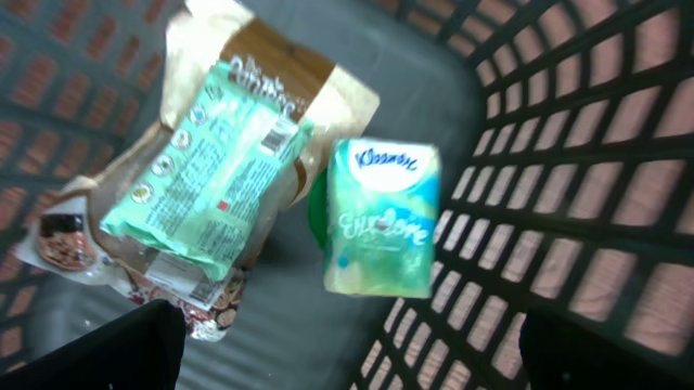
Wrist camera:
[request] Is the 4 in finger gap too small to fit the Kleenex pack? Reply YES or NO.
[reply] NO
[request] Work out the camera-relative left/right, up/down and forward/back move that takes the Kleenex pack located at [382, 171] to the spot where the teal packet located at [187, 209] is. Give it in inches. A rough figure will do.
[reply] left 4; down 1; forward 2
